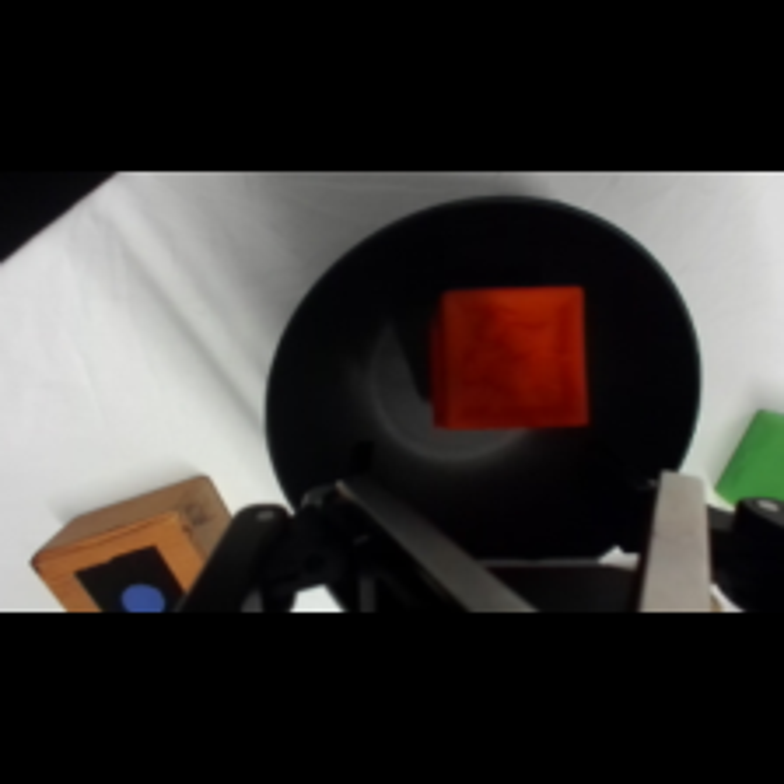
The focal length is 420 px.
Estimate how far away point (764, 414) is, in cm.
23.0
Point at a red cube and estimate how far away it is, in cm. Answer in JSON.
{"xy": [509, 358], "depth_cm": 15.3}
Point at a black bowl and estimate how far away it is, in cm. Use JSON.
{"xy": [334, 376], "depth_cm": 20.5}
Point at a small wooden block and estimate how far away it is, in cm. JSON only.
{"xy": [131, 558], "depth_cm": 21.6}
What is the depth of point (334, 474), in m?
0.20
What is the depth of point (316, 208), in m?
0.20
